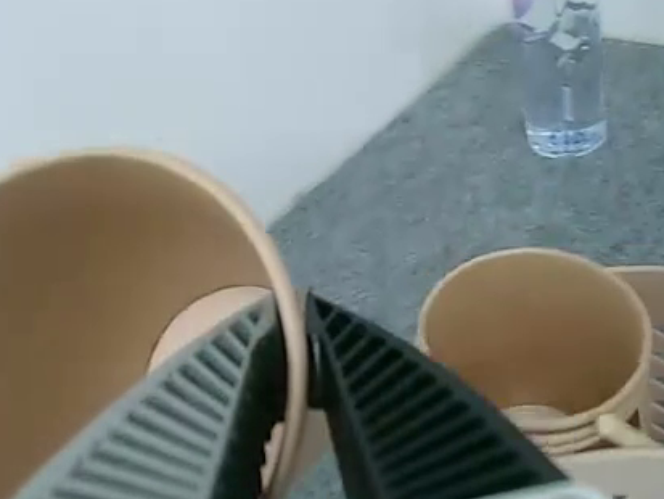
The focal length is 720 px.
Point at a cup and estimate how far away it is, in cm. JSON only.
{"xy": [537, 327], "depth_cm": 28.1}
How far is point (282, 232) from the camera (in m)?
0.593
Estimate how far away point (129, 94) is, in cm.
48.0
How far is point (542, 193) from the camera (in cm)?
54.9
